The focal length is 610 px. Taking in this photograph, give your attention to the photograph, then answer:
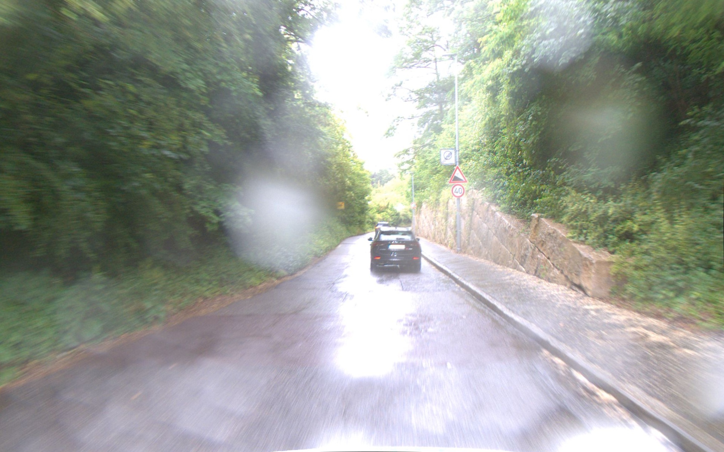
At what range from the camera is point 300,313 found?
10468mm

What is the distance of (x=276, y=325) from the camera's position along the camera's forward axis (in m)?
9.41

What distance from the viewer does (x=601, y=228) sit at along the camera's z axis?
1131cm

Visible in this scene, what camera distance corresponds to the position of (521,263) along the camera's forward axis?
1627 cm

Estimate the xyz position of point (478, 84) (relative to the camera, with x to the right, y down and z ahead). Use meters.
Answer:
(3.53, -4.19, 19.40)

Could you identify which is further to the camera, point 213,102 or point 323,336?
point 213,102

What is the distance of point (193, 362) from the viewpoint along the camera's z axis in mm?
6792

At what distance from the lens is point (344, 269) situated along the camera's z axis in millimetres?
20838

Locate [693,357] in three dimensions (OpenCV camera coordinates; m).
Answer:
(3.23, 1.28, 6.04)

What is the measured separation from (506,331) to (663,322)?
2.08 metres

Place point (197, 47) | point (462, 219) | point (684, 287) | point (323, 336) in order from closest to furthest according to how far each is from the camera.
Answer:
point (197, 47), point (323, 336), point (684, 287), point (462, 219)

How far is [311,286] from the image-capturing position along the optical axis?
50.8ft

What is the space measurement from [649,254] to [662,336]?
321cm

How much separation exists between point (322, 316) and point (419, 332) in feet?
7.41

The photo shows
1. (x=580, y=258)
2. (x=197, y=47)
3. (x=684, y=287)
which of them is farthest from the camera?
(x=580, y=258)

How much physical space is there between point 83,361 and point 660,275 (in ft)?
27.6

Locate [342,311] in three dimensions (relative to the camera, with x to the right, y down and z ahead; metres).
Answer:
(-0.46, 1.51, 10.85)

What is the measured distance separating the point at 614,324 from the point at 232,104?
879 cm

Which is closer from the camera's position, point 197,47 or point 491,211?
point 197,47

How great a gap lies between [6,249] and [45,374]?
3.55 meters

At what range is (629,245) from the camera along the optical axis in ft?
35.2

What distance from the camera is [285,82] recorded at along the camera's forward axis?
17592 millimetres

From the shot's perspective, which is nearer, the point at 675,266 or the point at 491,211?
the point at 675,266
